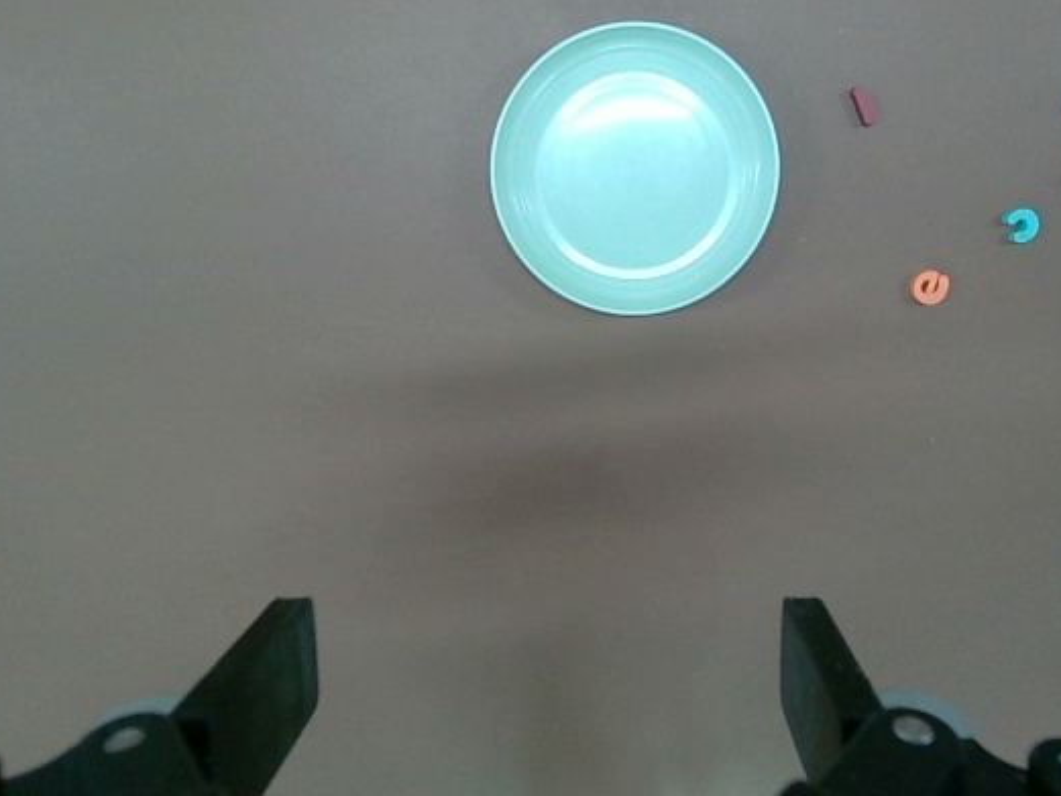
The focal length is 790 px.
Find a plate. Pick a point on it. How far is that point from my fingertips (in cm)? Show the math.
Where the fingertips would meet: at (551, 614), depth: about 16.4 cm
Plate: at (632, 153), depth: about 55.4 cm
Forward = object depth - fingertip depth = 55.4 - 16.4 = 39.0 cm
Right of the fingertips: about 3.2 cm
Down from the fingertips: about -17.6 cm
Distance = sqrt(forward^2 + right^2 + down^2) = sqrt(39.0^2 + 3.2^2 + (-17.6)^2) = 42.9 cm
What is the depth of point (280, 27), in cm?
54.1
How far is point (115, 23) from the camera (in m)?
0.54
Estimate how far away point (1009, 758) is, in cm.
64.1
